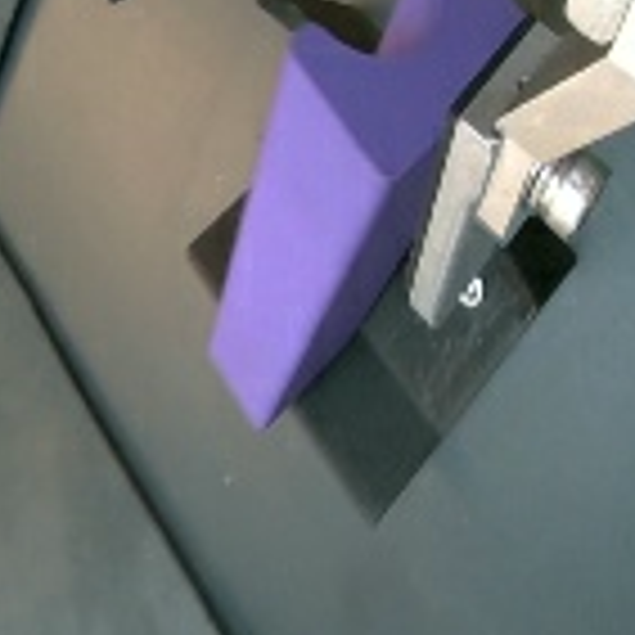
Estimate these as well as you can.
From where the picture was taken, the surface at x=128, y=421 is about 0.395 m away.
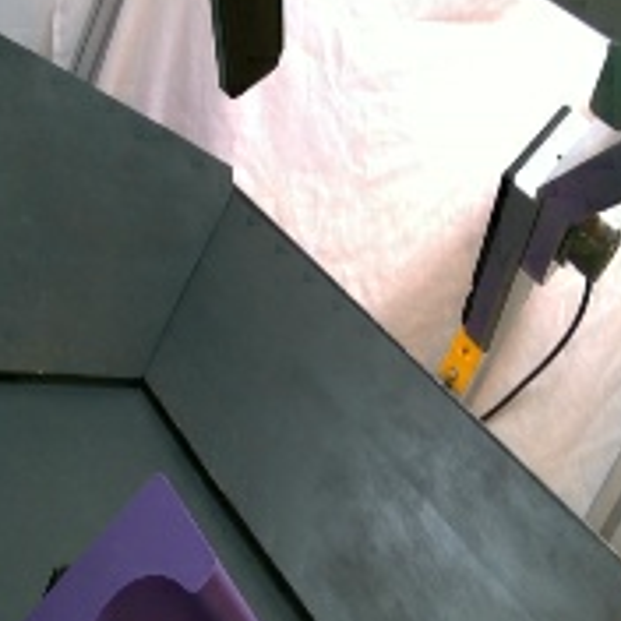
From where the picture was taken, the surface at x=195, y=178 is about 0.620 m away.
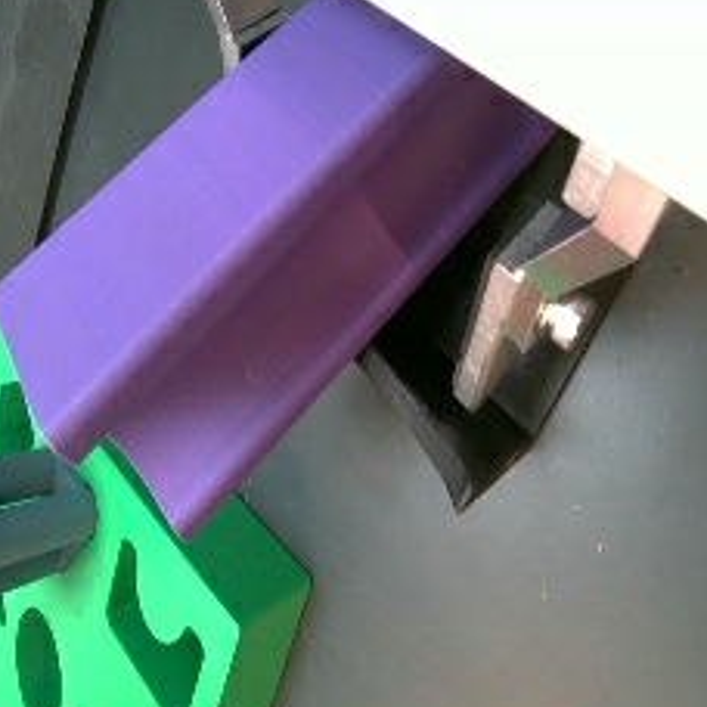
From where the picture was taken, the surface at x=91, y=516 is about 0.230 m away.
